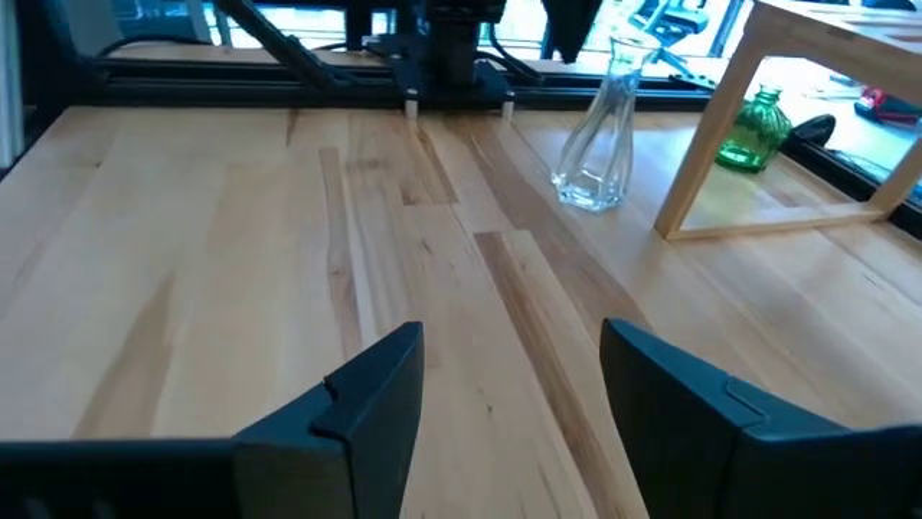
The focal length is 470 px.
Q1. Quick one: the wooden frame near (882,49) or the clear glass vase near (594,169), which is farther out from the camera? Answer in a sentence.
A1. Between the wooden frame near (882,49) and the clear glass vase near (594,169), the one that lies farther from the camera is the clear glass vase.

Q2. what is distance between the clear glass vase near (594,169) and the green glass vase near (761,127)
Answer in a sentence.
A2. Going straight from the clear glass vase near (594,169) to the green glass vase near (761,127) covers 21.9 centimetres.

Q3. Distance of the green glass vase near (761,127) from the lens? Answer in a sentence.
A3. From the viewpoint of this photo, the green glass vase near (761,127) is 46.7 centimetres away.

